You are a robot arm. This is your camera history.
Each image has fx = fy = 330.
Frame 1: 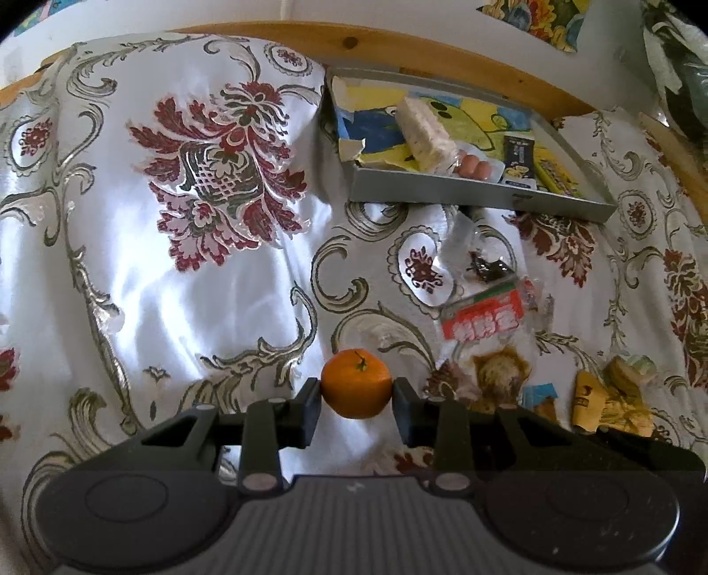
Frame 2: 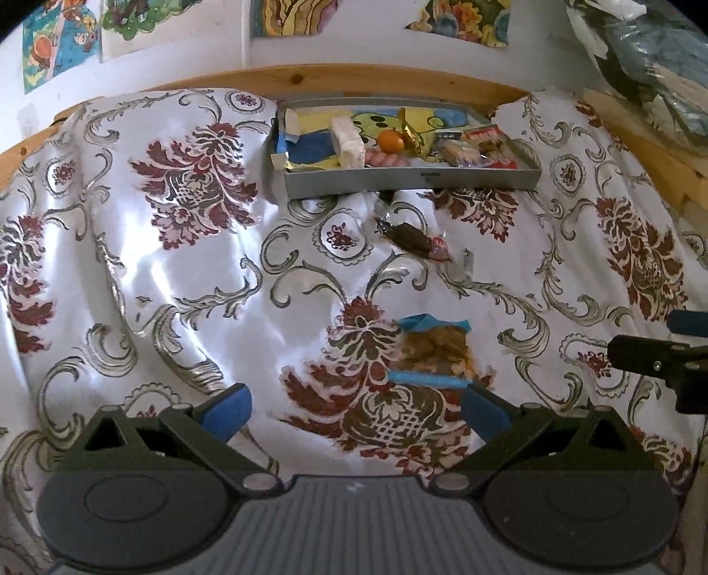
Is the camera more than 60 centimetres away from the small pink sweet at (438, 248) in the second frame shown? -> No.
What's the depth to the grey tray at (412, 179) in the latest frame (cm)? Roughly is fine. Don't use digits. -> Thirty-six centimetres.
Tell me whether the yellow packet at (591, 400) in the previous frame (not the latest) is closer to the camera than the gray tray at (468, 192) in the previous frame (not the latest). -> Yes.
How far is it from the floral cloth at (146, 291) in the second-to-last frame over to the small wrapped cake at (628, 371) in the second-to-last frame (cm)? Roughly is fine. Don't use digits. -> Thirty-eight centimetres.
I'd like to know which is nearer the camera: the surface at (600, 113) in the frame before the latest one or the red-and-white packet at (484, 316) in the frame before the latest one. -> The red-and-white packet at (484, 316) in the frame before the latest one.
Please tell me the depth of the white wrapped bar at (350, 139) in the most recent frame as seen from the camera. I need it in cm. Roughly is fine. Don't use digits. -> Thirty-five centimetres.
